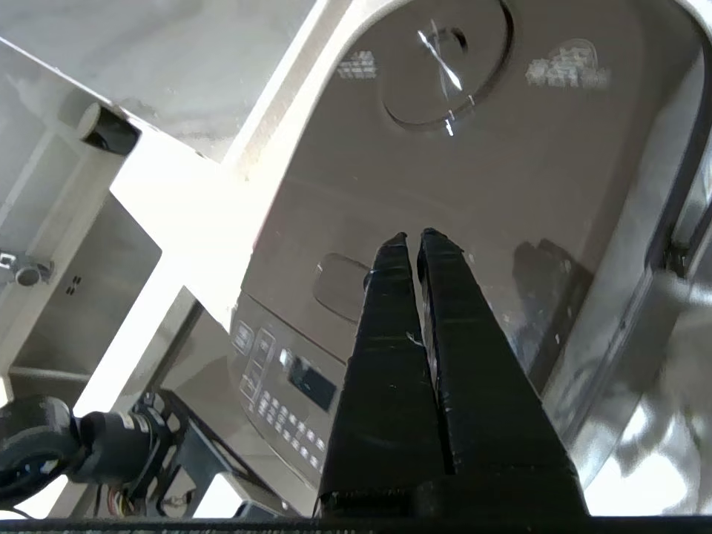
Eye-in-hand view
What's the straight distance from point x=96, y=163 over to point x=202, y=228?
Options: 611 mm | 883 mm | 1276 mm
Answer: 611 mm
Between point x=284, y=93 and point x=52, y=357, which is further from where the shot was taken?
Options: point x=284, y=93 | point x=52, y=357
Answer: point x=52, y=357
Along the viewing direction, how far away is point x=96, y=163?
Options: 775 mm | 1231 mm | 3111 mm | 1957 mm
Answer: 1231 mm
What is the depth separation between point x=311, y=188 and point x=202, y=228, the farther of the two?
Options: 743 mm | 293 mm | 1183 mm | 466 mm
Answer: 466 mm
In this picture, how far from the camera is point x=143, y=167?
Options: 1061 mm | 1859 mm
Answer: 1061 mm
